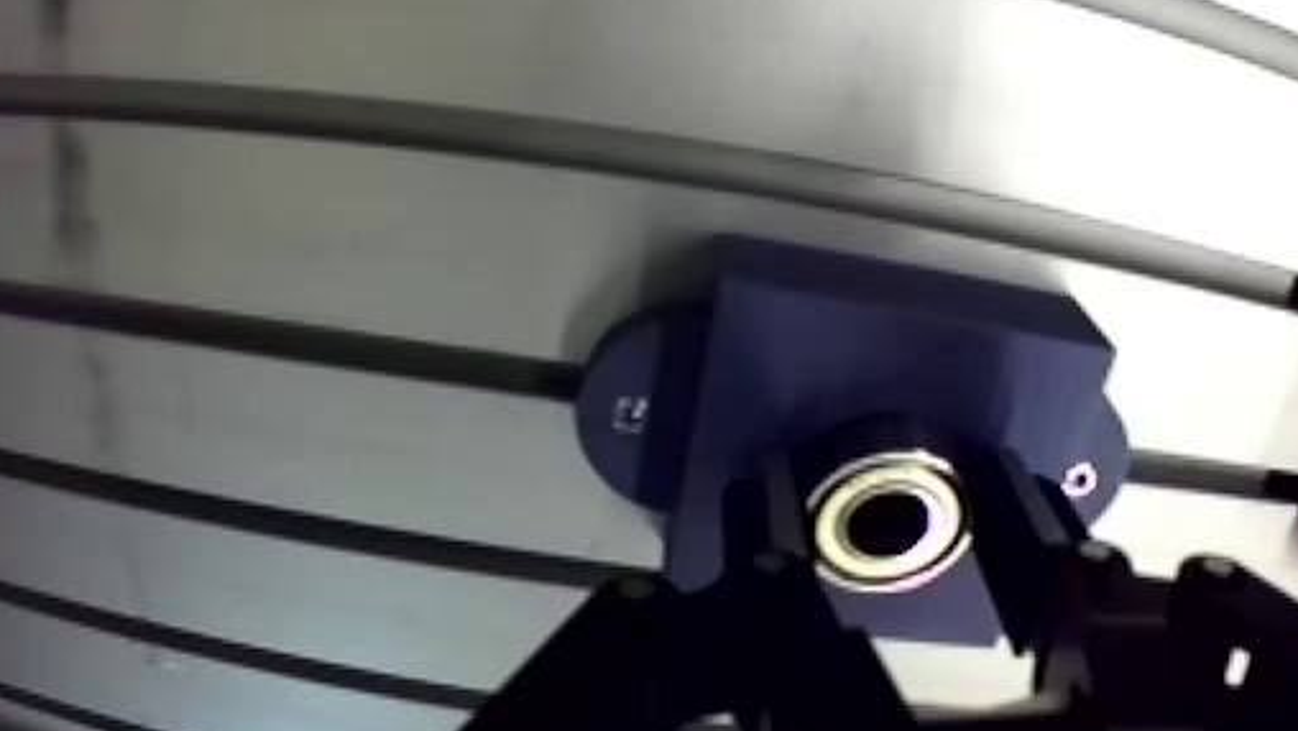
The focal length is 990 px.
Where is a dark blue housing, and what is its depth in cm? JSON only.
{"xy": [918, 374], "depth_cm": 17.6}
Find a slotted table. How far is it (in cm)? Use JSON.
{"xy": [282, 238], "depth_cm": 18.5}
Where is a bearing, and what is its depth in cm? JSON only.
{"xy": [893, 522], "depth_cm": 18.2}
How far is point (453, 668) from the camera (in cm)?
24.1
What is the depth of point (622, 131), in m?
0.183
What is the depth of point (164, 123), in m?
0.173
